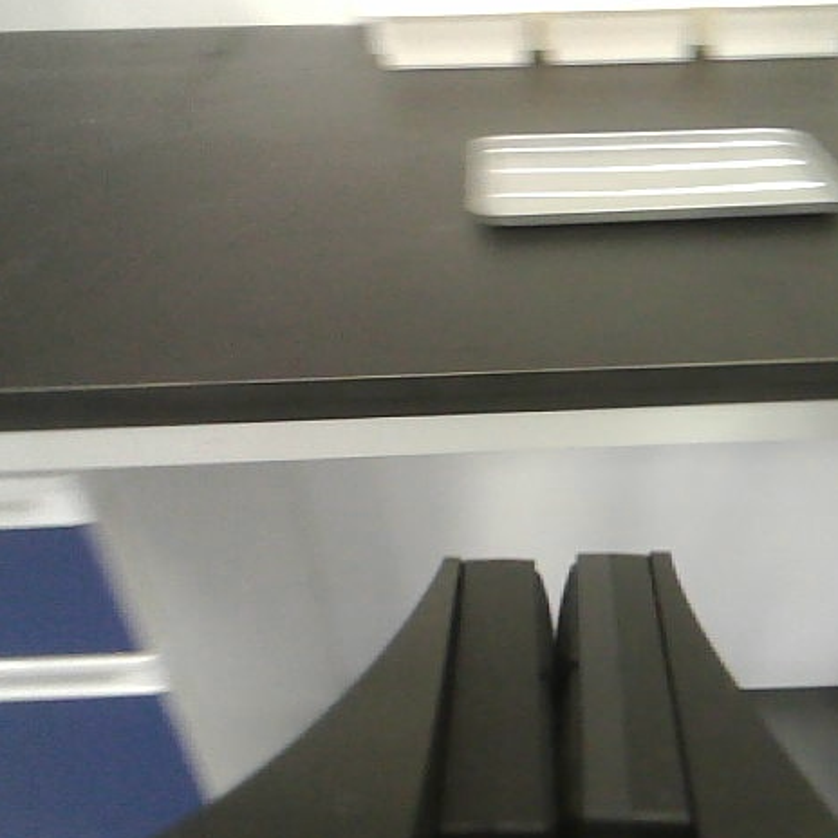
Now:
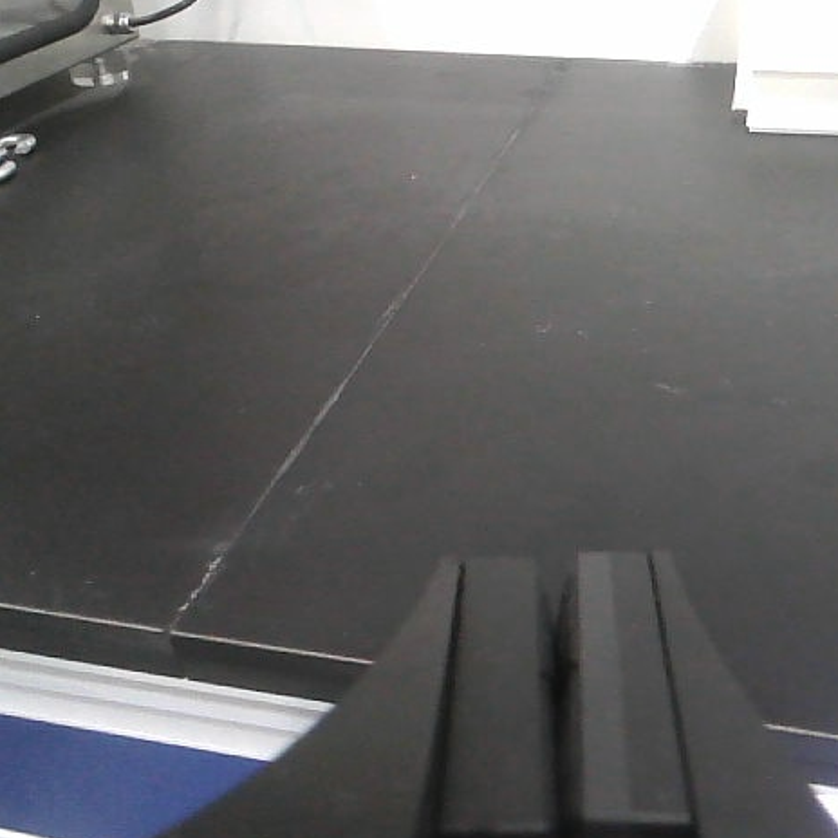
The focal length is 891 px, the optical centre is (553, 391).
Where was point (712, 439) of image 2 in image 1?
[316, 255]
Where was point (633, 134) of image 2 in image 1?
[294, 78]
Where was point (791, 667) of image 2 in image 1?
[342, 356]
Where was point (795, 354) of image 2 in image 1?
[389, 203]
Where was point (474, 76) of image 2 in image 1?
[157, 45]
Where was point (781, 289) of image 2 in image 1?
[389, 167]
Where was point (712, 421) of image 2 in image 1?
[318, 245]
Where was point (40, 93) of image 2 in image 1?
out of view
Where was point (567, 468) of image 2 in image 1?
[202, 281]
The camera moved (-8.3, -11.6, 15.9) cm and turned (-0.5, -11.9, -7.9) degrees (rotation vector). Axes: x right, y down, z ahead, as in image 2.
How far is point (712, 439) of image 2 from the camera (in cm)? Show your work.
Same point in image 1: (316, 255)
Lens distortion: small
With the camera's turn undone = (316, 255) rotated by (0.5, 11.9, 7.9) degrees = (526, 233)
Parallax in y = 233 - 439 = -206 px
Pixels from centre = 233 - 391 = -158 px
Depth = (focal length × move down - pixels from centre × move ahead) / parallax = (891 × (-11.6) - (-158) × 15.9) / (-206) = (-10335.6 - (-2512.2)) / (-206) = -7823.4 / (-206) = 38.0 cm
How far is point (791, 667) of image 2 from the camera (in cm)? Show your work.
Same point in image 1: (342, 356)
Lens distortion: small
With the camera's turn undone = (342, 356) rotated by (0.5, 11.9, 7.9) degrees = (537, 334)
Parallax in y = 334 - 667 = -333 px
Pixels from centre = 334 - 391 = -57 px
Depth = (focal length × move down - pixels from centre × move ahead) / parallax = (891 × (-11.6) - (-57) × 15.9) / (-333) = (-10335.6 - (-906.3)) / (-333) = -9429.3 / (-333) = 28.3 cm
